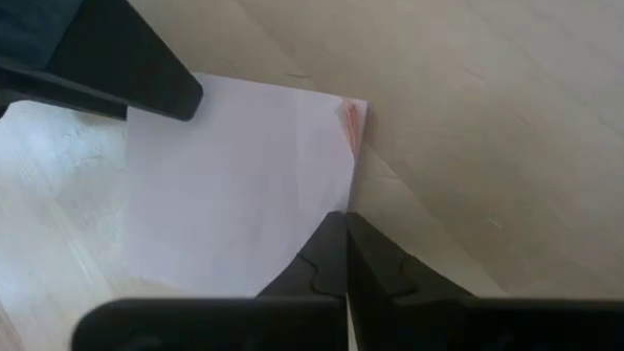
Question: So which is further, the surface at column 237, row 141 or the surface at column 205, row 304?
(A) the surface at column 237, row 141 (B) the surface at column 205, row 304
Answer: (A) the surface at column 237, row 141

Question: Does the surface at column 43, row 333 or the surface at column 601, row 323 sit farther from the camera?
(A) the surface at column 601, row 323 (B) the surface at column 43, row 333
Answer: (B) the surface at column 43, row 333

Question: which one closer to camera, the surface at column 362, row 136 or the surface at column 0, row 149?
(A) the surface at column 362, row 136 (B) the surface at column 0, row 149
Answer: (A) the surface at column 362, row 136

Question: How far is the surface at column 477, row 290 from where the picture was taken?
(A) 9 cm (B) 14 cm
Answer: (A) 9 cm

